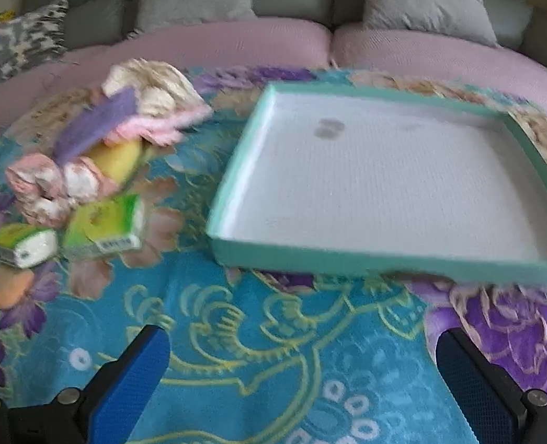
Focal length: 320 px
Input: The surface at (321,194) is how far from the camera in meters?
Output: 0.254
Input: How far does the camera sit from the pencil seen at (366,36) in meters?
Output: Not in this picture
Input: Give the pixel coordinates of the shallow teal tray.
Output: (399,268)
